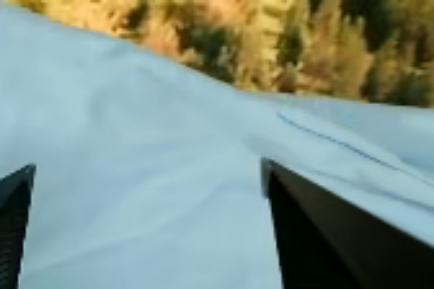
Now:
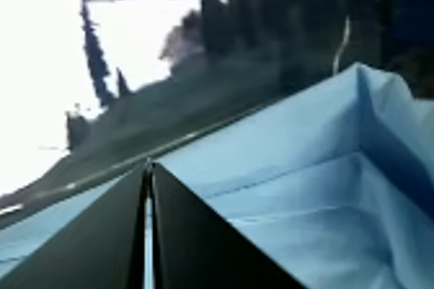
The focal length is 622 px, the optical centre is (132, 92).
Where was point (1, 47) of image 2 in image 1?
out of view
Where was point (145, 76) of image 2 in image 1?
out of view
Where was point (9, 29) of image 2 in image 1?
out of view
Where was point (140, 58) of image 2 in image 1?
out of view
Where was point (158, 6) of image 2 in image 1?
out of view
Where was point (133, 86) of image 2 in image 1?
out of view
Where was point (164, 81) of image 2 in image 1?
out of view
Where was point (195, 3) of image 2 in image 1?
out of view
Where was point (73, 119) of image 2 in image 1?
out of view
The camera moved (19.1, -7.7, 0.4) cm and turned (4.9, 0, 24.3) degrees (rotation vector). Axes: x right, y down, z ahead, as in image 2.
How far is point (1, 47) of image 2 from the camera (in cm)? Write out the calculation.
Same point in image 1: out of view, so can't triangulate
Depth ~ 28.6 cm
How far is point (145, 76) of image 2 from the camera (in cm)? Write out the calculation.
Same point in image 1: out of view, so can't triangulate
Depth ~ 32.1 cm
